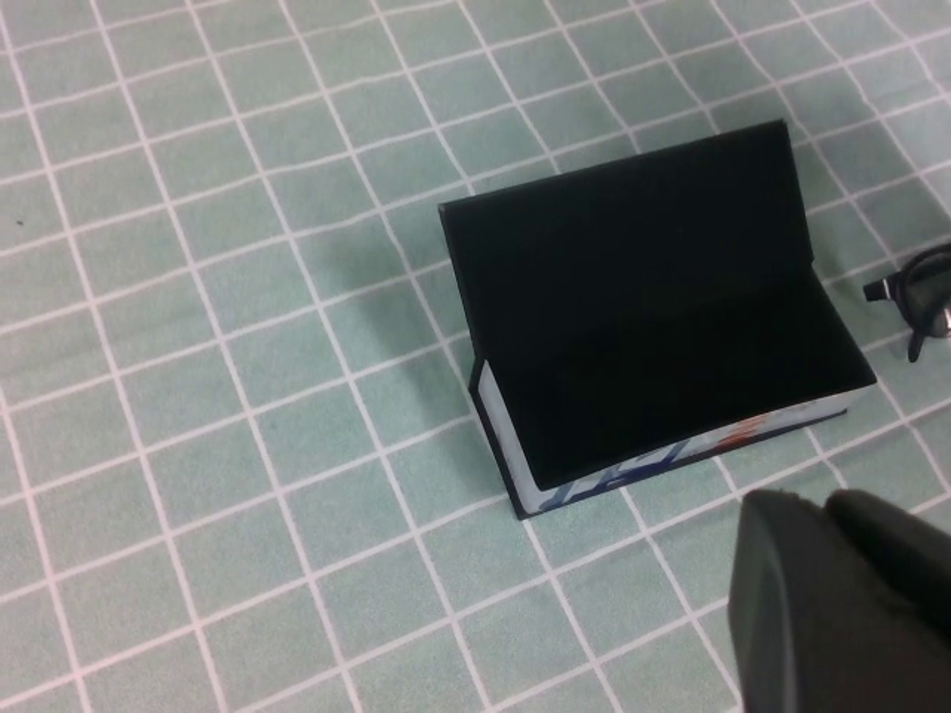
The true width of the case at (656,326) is 6.3 in.
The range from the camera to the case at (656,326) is 15.2 in.
